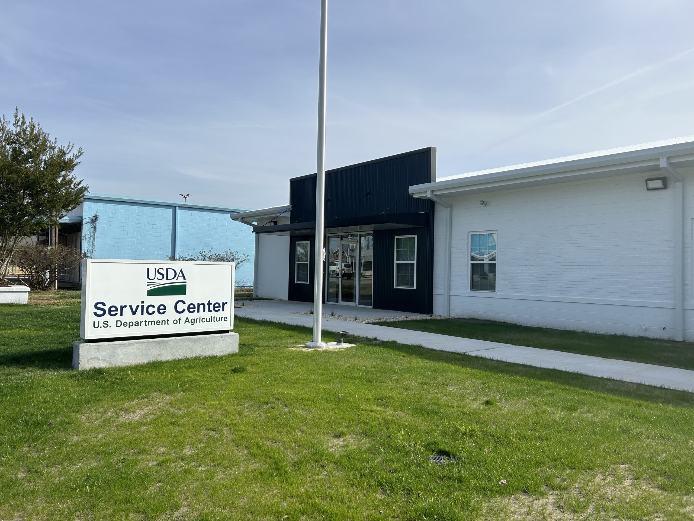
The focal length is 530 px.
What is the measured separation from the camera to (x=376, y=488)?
11.8 feet

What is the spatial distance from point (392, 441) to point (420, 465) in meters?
0.47

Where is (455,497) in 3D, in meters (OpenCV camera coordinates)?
(0.71, 1.55, 3.47)

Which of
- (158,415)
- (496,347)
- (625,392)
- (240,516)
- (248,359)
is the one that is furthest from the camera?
(496,347)

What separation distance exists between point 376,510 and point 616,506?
1.52 m

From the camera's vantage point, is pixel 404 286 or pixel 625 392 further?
pixel 404 286

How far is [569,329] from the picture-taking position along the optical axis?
11.8 meters

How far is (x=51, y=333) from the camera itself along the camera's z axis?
31.1 ft

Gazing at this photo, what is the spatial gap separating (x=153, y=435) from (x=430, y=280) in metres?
11.1

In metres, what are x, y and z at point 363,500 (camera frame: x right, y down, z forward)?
(0.11, 1.55, 3.45)

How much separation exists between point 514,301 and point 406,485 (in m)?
10.00

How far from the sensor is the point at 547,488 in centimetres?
365

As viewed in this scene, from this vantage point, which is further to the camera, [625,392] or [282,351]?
[282,351]

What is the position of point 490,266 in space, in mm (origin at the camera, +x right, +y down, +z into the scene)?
(3656, 156, 13570)

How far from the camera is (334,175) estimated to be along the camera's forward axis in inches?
709

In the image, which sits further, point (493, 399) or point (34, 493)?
point (493, 399)

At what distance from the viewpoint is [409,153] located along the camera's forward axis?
15.3 m

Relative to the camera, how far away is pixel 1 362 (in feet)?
22.7

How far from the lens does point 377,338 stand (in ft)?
32.3

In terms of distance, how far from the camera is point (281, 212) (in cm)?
2019

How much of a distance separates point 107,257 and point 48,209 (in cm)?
953

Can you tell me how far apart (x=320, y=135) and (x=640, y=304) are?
7.19 metres

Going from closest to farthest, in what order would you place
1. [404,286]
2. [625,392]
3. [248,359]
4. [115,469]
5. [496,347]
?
1. [115,469]
2. [625,392]
3. [248,359]
4. [496,347]
5. [404,286]
